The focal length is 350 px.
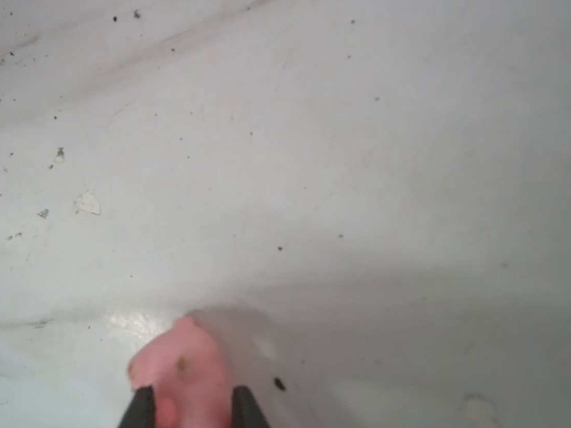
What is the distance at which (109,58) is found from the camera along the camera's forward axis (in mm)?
125

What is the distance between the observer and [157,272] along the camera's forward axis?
0.118 m

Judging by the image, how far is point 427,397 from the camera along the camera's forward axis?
109 millimetres

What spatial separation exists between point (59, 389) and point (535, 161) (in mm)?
170

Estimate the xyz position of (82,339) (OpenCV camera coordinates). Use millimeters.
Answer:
(-78, 46, 120)

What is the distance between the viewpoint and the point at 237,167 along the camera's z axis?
11.7 cm

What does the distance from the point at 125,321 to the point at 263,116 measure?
8.5cm

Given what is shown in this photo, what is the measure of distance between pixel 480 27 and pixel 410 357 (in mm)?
88

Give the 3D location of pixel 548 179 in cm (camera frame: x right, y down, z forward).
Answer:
(6.3, -0.8, 10.9)

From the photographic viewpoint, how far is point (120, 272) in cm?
11.9

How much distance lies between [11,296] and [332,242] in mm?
132

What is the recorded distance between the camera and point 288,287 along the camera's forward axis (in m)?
0.114

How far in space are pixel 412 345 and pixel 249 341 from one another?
0.046 metres

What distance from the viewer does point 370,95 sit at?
0.374 feet

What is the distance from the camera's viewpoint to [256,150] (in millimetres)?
116

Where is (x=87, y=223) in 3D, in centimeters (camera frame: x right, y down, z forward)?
(-7.8, 0.3, 12.2)

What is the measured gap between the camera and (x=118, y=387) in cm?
11.8

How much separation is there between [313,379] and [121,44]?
0.434ft
